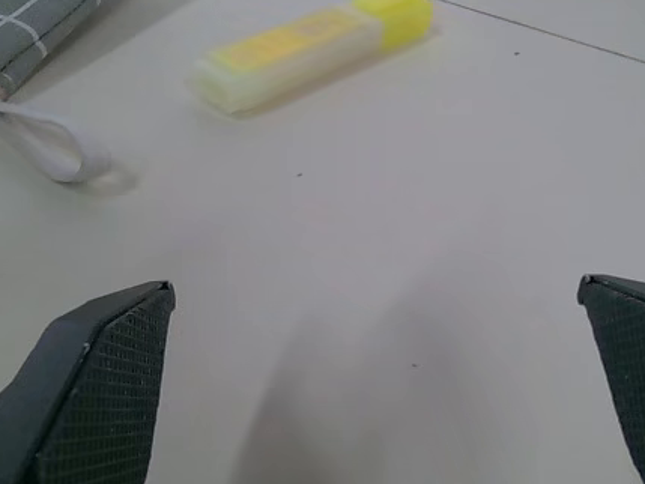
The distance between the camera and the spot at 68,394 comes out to six centimetres.
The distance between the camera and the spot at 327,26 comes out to twenty-three centimetres.
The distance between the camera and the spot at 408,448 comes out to twelve centimetres.
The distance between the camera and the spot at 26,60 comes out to twenty centimetres.
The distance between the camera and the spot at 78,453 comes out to six centimetres.
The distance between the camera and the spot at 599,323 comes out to ten centimetres.
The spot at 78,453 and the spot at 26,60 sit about eighteen centimetres from each other.
